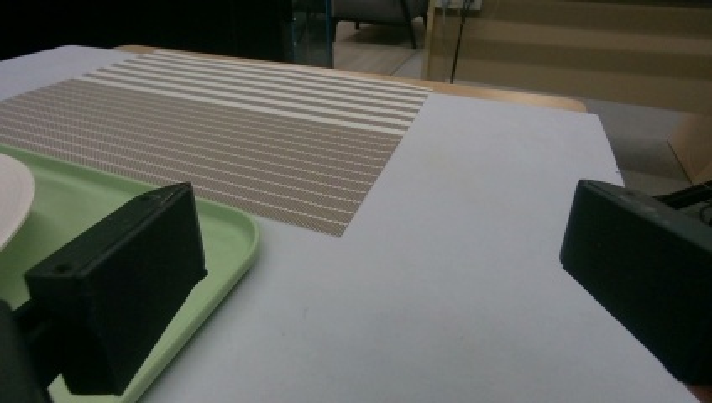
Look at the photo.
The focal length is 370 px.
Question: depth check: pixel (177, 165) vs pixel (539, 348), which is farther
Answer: pixel (177, 165)

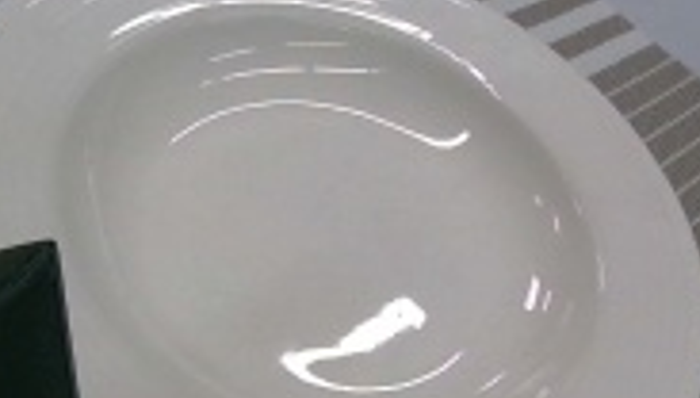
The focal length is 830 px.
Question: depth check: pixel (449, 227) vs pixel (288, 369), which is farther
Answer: pixel (449, 227)

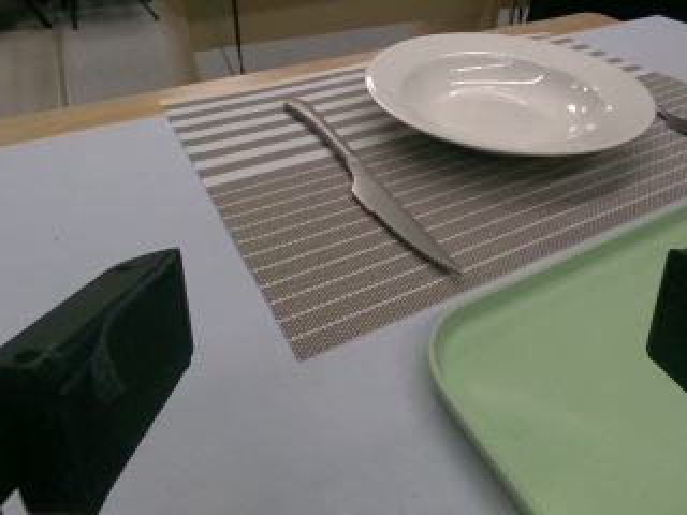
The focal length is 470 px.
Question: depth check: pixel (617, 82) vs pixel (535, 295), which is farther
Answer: pixel (617, 82)

